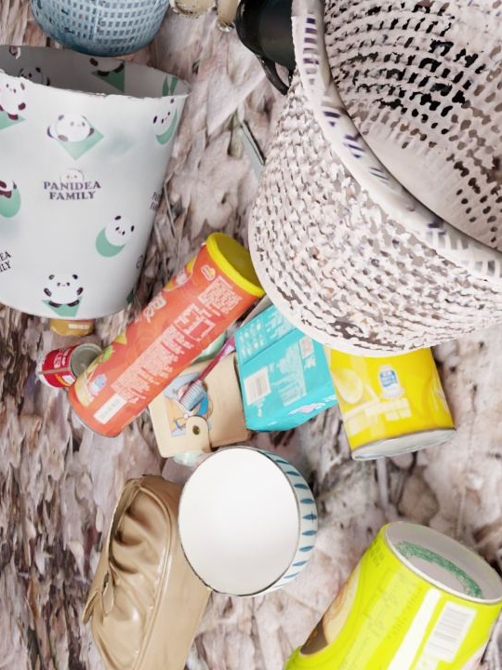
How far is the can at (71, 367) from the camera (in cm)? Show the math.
Opposite edges: (89, 342), (49, 386)
Physical size across the view ≈ 7.8 cm
Size in the image = √((89 − 49)² + (386 − 342)²) = 59 px
Focal length ≈ 850 px
Distance from the camera = focal length × physical size / size in the image = 850 × 7.8 / 59 = 112.4 cm
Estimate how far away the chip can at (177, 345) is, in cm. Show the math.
Opposite edges: (80, 421), (249, 252)
Physical size across the view ≈ 22.1 cm
Size in the image = √((249 − 80)² + (421 − 252)²) = 239 px
Distance from the camera = focal length × physical size / size in the image = 850 × 22.1 / 239 = 78.6 cm
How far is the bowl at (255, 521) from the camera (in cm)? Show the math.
Opposite edges: (245, 446), (245, 597)
Physical size across the view ≈ 12.2 cm
Size in the image = 597 − 446 = 151 px
Distance from the camera = focal length × physical size / size in the image = 850 × 12.2 / 151 = 68.7 cm
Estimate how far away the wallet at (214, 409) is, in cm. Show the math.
Opposite edges: (151, 423), (242, 399)
Physical size across the view ≈ 8.9 cm
Size in the image = √((242 − 151)² + (423 − 399)²) = 94 px
Distance from the camera = focal length × physical size / size in the image = 850 × 8.9 / 94 = 80.5 cm
